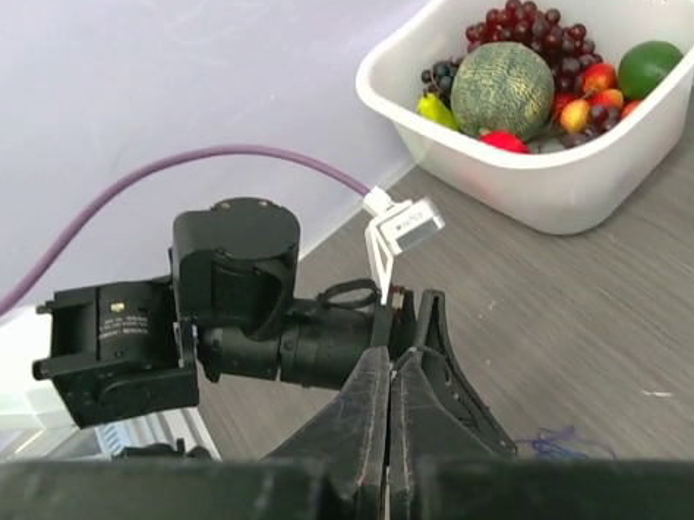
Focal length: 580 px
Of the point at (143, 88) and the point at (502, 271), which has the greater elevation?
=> The point at (143, 88).
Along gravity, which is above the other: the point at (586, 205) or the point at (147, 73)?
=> The point at (147, 73).
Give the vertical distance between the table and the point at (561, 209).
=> 6.2 centimetres.
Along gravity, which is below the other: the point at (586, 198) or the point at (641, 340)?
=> The point at (641, 340).
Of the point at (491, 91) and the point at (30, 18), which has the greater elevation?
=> The point at (30, 18).
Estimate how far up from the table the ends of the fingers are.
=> 39.1 centimetres.
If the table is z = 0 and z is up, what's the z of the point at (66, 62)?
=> 31.8 centimetres.
